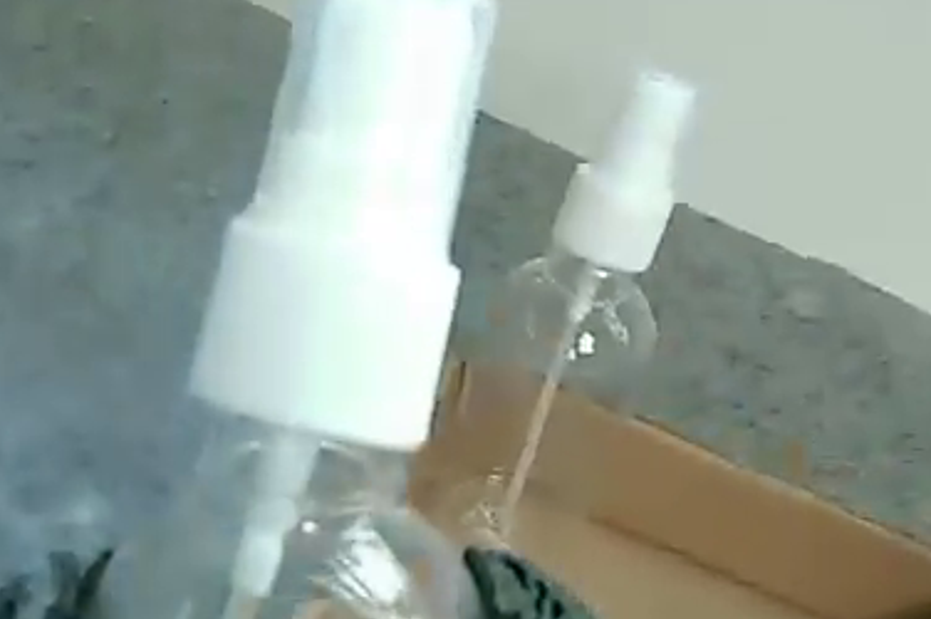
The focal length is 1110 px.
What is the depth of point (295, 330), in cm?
10.2
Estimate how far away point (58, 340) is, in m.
0.35
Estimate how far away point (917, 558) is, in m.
0.28
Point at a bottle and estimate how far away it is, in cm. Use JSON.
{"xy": [570, 323], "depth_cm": 25.6}
